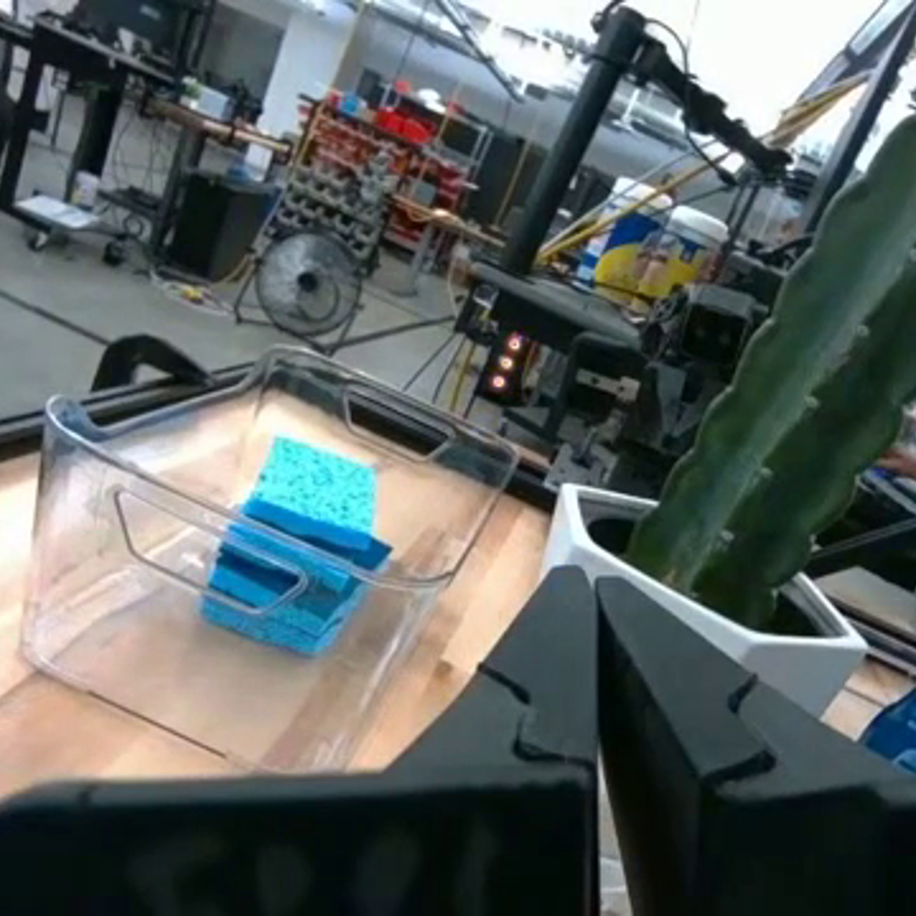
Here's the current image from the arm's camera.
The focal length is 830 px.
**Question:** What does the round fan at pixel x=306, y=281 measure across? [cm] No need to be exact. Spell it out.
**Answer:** Thirty-nine centimetres

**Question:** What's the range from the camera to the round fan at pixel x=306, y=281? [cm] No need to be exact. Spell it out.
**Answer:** Three hundred sixteen centimetres

